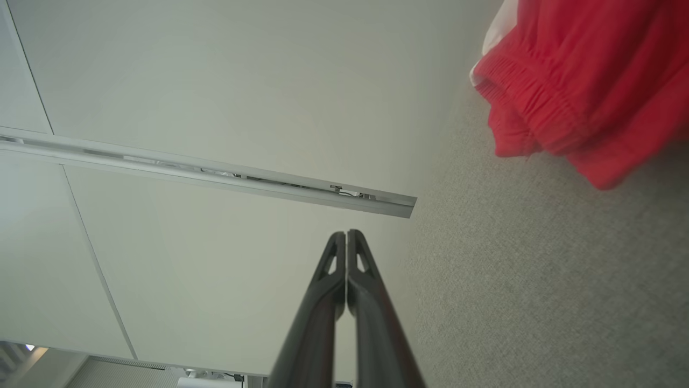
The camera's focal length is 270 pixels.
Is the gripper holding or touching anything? No, its fingers are closed together with nothing held between them.
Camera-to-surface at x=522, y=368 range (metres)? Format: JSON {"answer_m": 0.173}
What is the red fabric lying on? A grey, textured surface
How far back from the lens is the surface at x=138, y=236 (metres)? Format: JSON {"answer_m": 0.825}
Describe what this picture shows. A tilted view past a dark two-fingered gripper shows bunched red fabric with a gathered edge on a grey textured surface, beside large pale panels with a metal-edged strip running between them.
